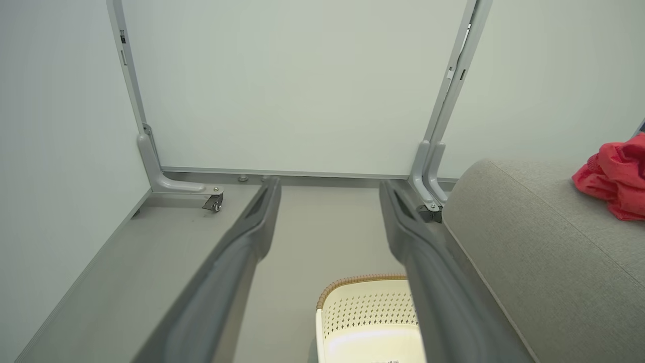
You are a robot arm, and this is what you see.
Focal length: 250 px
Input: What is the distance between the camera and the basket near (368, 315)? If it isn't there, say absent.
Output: The camera is 52.3 centimetres from the basket near (368, 315).
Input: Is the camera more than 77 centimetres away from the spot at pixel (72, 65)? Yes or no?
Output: no
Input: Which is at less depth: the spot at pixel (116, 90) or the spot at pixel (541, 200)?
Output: The spot at pixel (541, 200), I think.
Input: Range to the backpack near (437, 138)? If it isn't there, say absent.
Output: absent
